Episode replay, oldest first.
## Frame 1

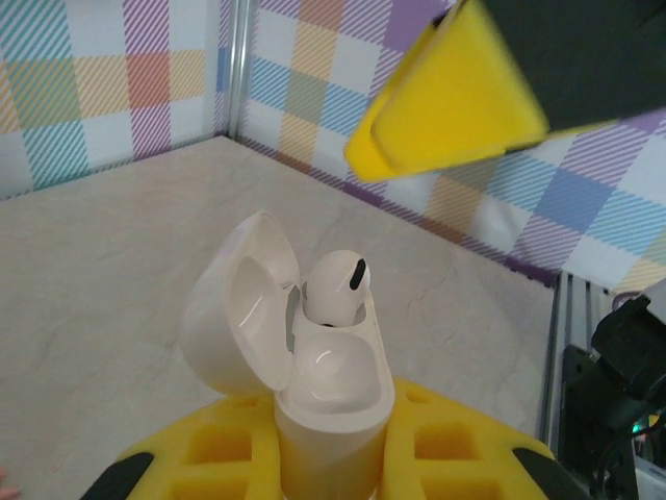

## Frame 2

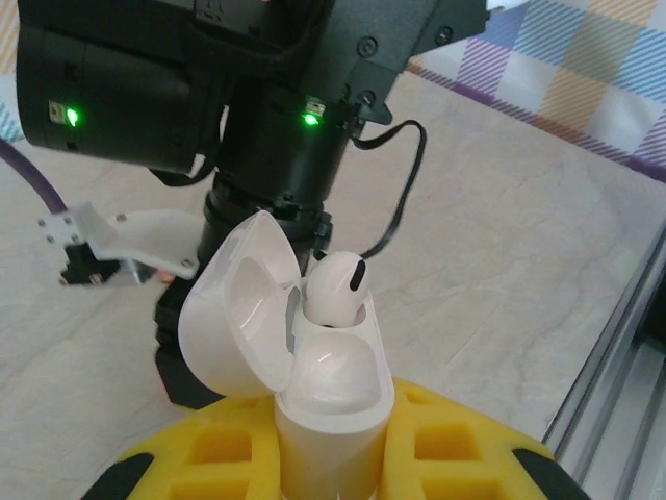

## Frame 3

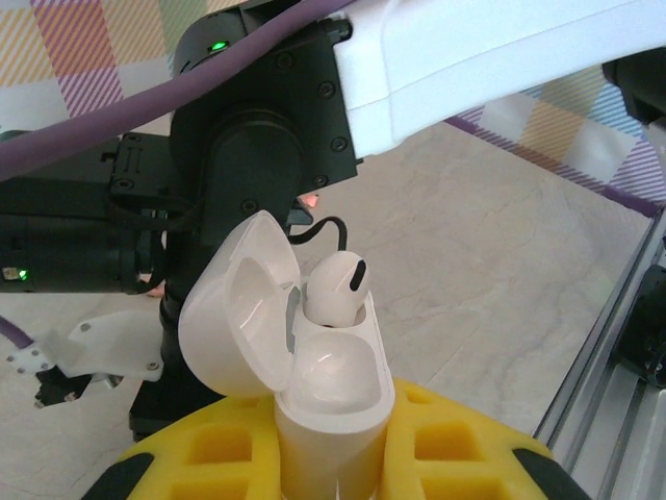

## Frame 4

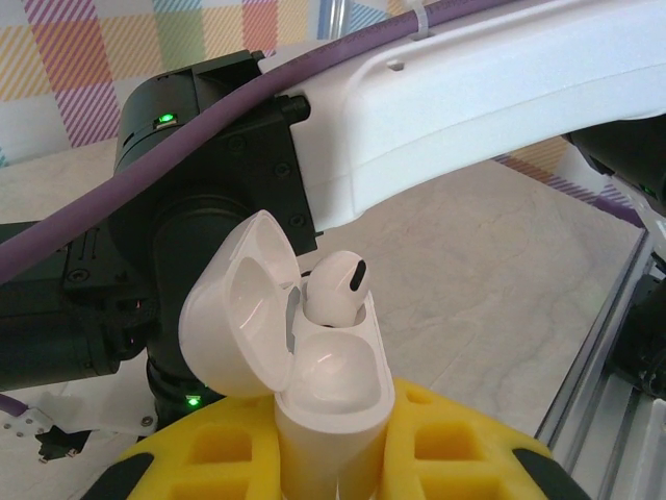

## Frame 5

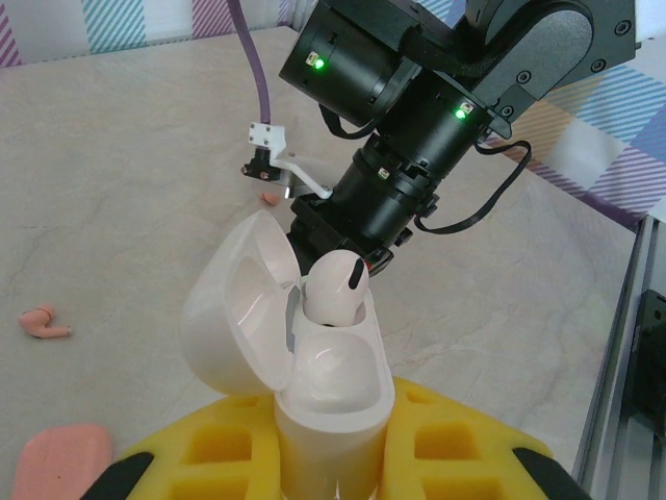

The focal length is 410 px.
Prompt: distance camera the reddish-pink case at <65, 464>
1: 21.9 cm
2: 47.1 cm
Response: 1

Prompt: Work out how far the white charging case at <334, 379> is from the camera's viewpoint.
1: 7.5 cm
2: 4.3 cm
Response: 1

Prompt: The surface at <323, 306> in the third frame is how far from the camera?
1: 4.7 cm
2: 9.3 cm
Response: 2

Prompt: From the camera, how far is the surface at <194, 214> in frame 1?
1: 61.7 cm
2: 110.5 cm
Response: 1

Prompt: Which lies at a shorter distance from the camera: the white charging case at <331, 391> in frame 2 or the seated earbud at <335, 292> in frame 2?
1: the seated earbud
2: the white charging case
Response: 2

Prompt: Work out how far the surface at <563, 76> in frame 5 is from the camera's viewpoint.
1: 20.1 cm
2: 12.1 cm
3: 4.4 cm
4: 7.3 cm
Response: 1

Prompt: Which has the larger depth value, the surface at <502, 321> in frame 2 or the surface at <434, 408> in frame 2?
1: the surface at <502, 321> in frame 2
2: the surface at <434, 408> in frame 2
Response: 1

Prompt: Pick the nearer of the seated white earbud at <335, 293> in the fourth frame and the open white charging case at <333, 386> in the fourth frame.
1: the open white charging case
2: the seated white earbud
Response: 1

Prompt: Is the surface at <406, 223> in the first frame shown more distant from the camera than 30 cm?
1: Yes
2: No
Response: 1

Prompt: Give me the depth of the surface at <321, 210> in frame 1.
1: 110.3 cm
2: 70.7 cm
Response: 2

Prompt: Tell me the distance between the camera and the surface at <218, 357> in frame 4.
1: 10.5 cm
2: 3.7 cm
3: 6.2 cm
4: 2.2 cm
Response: 3

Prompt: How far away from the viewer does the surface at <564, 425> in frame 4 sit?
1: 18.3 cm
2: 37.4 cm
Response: 2

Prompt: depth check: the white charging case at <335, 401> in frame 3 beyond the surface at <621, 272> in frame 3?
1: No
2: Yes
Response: 1

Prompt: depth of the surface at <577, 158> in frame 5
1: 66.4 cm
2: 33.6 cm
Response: 1

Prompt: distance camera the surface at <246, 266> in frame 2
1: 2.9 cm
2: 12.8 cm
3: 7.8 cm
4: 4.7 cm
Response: 3

